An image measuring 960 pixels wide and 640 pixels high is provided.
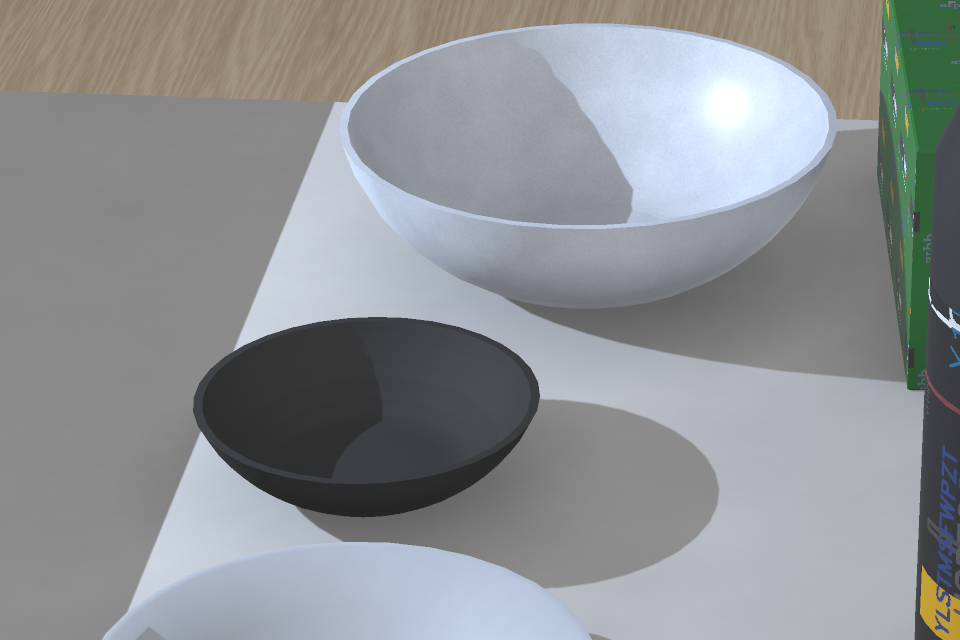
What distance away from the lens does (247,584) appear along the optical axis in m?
1.08

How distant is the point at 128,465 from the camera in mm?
1186

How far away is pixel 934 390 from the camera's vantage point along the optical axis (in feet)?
3.17

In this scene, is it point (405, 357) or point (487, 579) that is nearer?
point (487, 579)

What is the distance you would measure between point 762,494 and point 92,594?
0.22m

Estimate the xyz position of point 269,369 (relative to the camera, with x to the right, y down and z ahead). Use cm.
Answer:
(-7.1, 1.7, 119.8)

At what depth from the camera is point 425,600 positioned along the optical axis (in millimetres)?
1082

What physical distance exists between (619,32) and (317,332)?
22.3 cm

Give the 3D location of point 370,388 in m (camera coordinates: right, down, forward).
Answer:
(-0.037, 0.023, 1.207)

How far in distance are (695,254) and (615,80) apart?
15.6cm

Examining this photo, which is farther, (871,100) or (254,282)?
(871,100)

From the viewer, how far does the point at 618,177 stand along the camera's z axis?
1.36m

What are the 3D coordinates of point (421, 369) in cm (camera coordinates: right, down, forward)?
(-2.0, 1.7, 120.6)

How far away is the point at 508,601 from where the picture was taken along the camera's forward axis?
42.21 inches

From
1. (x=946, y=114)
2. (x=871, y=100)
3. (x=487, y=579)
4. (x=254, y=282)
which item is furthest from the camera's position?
(x=871, y=100)

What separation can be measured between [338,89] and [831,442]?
2025mm

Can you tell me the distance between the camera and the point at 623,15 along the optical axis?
3323 millimetres

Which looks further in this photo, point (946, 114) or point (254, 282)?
point (254, 282)

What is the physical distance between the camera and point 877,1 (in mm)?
3340

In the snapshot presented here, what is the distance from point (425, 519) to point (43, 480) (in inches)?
5.13

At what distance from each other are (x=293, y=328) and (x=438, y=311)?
3.46 inches

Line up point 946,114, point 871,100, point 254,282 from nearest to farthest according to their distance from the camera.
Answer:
point 946,114, point 254,282, point 871,100

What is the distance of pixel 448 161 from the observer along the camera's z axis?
1344 mm
